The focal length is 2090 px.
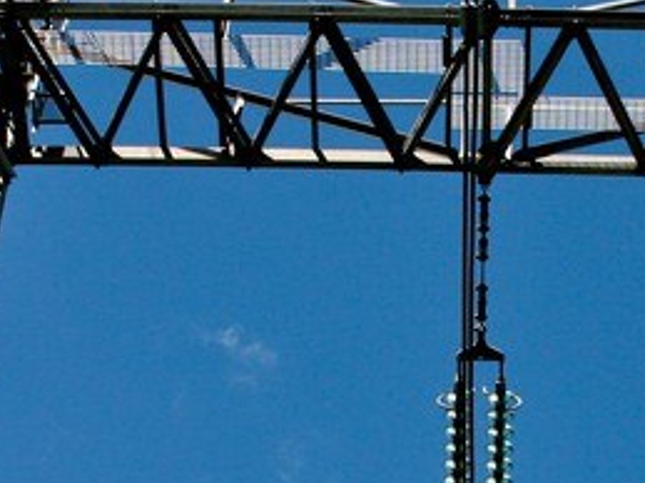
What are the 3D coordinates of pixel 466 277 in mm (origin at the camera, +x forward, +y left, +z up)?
(17237, -1194, -297)

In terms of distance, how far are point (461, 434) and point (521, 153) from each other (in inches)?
138

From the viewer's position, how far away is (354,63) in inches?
702

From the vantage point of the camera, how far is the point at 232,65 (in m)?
19.1

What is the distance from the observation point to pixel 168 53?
2198cm

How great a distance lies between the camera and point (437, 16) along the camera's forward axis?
17247 mm

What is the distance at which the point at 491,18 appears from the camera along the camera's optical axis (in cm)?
1717

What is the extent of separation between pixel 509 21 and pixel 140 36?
3.44 m

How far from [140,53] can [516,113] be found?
11.3ft

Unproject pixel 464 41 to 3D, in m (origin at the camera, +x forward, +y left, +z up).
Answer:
(17.41, -1.19, 1.68)

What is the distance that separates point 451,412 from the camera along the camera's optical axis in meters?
15.7

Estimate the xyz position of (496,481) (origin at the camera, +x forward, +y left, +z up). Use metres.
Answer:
(15.58, -1.30, -1.79)

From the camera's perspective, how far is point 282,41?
19.0 metres

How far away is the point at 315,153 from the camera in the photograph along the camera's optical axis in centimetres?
1857

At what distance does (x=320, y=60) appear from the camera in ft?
59.7

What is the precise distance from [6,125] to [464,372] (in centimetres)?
484
